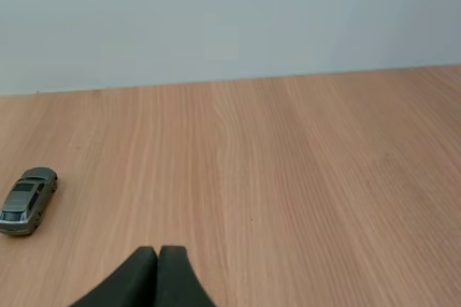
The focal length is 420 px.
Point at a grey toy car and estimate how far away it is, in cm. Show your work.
Pixel: (26, 202)
Opposite edges: (9, 193), (43, 209)
Span in pixels = sqrt((43 - 9)**2 + (209 - 193)**2) = 38 px
Real span ~ 2.7 cm
Depth = focal length * real span / span in pixels = 420 * 2.7 / 38 = 29.8 cm
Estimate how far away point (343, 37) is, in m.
0.461
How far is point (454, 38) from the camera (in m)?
0.468
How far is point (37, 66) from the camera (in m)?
0.468
